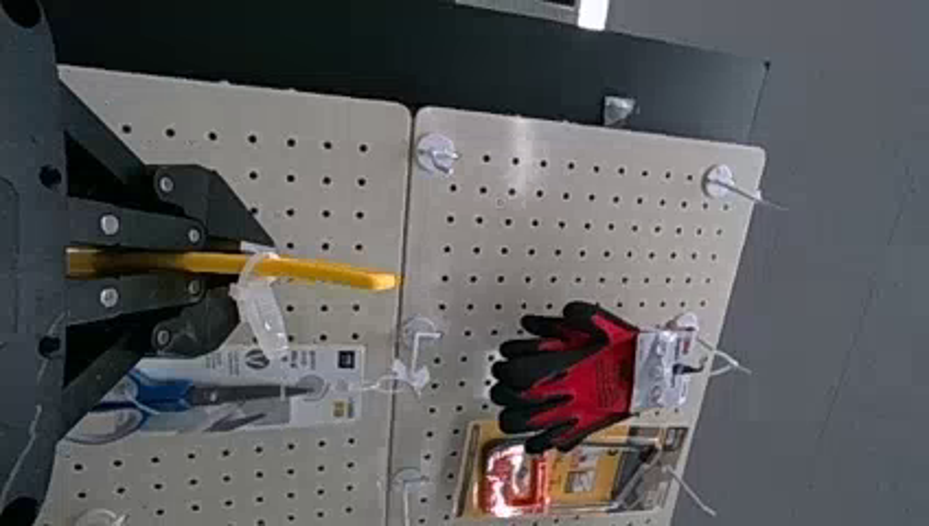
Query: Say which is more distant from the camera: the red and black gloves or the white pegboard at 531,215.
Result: the white pegboard
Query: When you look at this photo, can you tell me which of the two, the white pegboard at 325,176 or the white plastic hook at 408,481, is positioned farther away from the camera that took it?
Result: the white plastic hook
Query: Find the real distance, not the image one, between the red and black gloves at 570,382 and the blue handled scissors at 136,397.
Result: 12.6 inches
